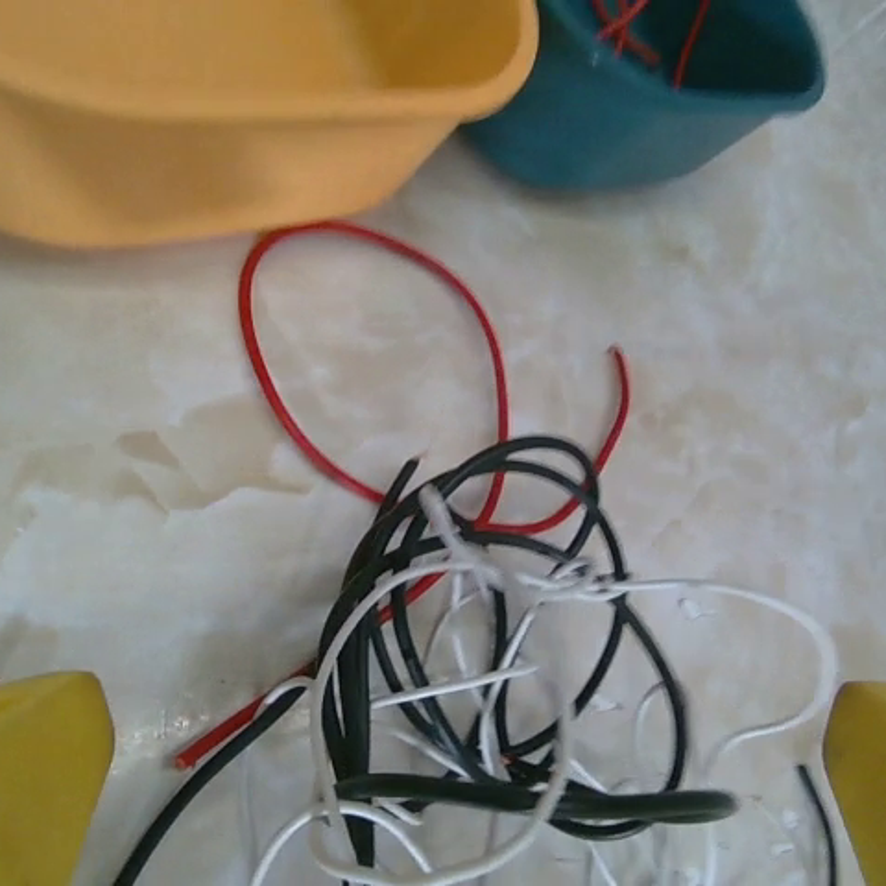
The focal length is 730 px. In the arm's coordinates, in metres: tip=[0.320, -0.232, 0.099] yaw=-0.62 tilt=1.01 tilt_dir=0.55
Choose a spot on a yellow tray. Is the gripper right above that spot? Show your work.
Yellow tray: pixel (107, 120)
Spot straight below the gripper: (264, 741)
Offset right in the picture ~ -0.059 m
Offset up in the picture ~ 0.093 m
Picture right, in the arm's axes = (cos(yaw), sin(yaw)) = (cos(-0.62), sin(-0.62)) = (0.814, -0.581)
Picture up, in the arm's axes = (-sin(yaw), cos(yaw)) = (0.581, 0.814)
Move = offset right * picture right + offset up * picture up = -0.059 * (0.814, -0.581) + 0.093 * (0.581, 0.814) = (0.006, 0.110) m
New position = tip + move = (0.320, -0.232) + (0.006, 0.110) = (0.326, -0.122) m
Length of the move = sqrt(0.006**2 + 0.110**2) = 0.110 m
Lined up (within 0.02 m)? 0.110 >= 0.02, so no
